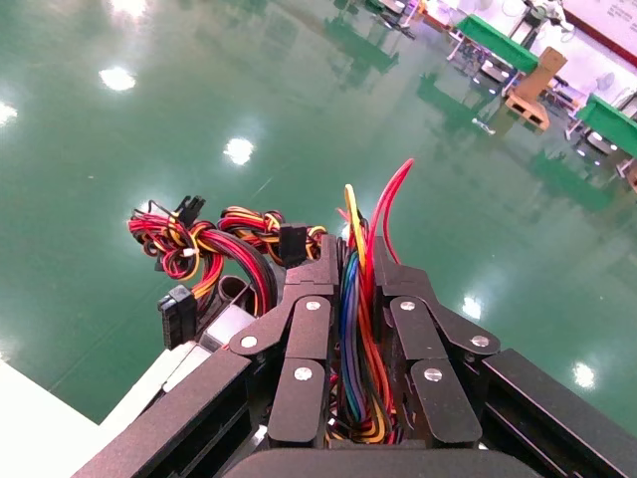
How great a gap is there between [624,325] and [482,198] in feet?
3.90

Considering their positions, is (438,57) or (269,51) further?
(438,57)

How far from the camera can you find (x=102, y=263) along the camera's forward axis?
1393mm

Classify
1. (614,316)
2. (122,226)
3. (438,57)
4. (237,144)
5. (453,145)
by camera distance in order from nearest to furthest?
(122,226) < (237,144) < (614,316) < (453,145) < (438,57)

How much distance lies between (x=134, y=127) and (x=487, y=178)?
2.57 m

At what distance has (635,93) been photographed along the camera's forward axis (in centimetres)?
522.9

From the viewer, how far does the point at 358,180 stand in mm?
2471

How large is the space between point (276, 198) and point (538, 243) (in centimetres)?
197.8

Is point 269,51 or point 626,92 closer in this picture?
point 269,51

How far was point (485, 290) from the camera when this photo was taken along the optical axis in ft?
7.62

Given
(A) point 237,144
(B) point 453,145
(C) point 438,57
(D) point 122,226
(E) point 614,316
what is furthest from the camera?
(C) point 438,57

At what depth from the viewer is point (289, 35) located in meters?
3.61

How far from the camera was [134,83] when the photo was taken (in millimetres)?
2136

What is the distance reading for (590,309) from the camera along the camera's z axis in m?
2.62

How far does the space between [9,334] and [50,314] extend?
106 millimetres

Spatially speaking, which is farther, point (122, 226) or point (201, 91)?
point (201, 91)

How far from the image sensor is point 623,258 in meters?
3.38

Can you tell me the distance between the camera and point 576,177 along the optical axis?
433.7 cm

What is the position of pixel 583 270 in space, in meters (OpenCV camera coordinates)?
(1.833, 0.218, 2.953)

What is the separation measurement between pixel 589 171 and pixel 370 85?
275.6 cm

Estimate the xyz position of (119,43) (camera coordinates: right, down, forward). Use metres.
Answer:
(-1.063, -1.047, 2.333)

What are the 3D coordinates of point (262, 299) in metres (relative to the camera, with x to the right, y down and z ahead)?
(-0.035, 0.038, 0.275)

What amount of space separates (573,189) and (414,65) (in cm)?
200.8
